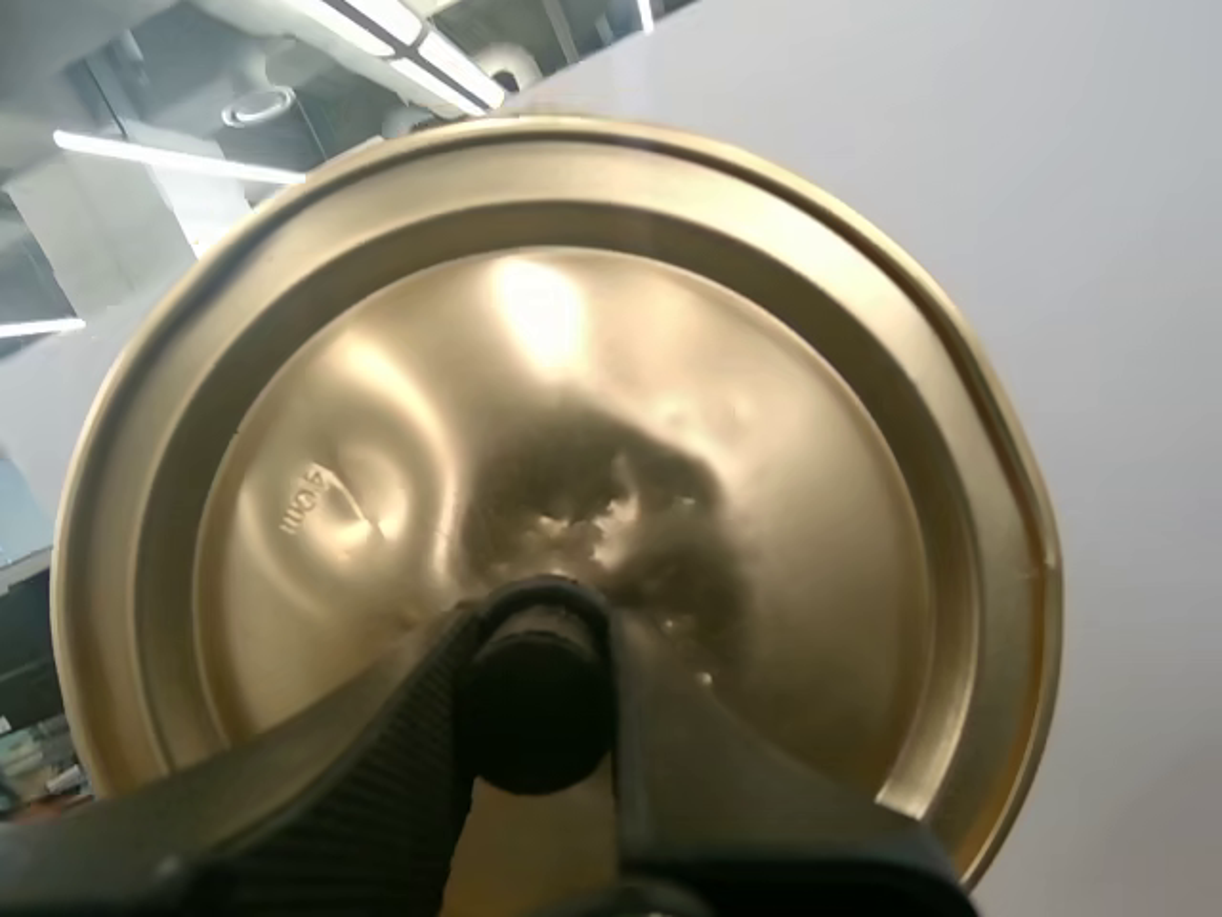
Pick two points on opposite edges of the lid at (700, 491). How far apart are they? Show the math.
Physical span ≈ 16.6 cm
Opposite edges: (89, 428), (1052, 528)
Span in pixels = √((1052 - 89)² + (528 - 428)²) = 968 px
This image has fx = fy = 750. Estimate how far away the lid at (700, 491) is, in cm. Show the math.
Distance from the camera = focal length · physical span / span in pixels = 750 · 16.6 / 968 = 12.9 cm
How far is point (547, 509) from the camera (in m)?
0.13
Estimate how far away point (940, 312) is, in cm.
12.1
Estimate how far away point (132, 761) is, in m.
0.13
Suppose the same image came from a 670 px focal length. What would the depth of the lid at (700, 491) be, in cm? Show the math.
Distance from the camera = focal length · physical span / span in pixels = 670 · 16.6 / 968 = 11.5 cm
